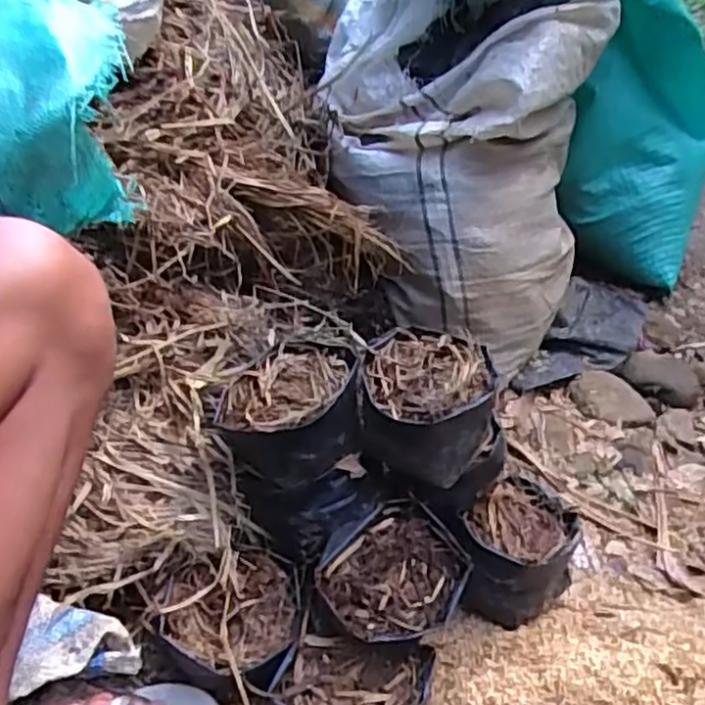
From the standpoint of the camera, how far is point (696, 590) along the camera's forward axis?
0.71 metres

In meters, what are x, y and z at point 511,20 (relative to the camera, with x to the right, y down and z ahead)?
(0.183, -0.382, 0.822)

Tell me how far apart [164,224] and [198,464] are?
0.22m

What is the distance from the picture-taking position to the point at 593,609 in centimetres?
66.0

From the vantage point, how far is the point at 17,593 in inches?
18.74

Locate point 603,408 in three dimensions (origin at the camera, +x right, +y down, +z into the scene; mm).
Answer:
(316, 71, 898)

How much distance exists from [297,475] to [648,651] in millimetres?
325

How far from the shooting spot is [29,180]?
0.58m

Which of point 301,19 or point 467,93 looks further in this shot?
point 301,19

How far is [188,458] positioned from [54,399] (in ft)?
0.70

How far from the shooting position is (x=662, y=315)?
1.03m

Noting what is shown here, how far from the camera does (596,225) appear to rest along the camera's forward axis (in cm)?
103.4

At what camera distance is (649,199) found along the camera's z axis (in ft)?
3.34

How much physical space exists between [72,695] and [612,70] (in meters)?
0.95

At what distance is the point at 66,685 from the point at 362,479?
0.32 meters

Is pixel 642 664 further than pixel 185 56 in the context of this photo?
No

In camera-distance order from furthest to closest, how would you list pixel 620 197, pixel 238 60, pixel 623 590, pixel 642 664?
pixel 620 197 → pixel 238 60 → pixel 623 590 → pixel 642 664

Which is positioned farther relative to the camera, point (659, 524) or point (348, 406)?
point (659, 524)

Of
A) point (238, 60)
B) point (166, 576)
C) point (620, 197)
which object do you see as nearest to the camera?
point (166, 576)

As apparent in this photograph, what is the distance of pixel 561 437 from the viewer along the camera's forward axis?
2.839ft

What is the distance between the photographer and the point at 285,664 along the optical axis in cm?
58.8

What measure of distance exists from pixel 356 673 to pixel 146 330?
0.35m

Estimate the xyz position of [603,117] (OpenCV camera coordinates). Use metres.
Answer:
(0.341, -0.320, 0.971)
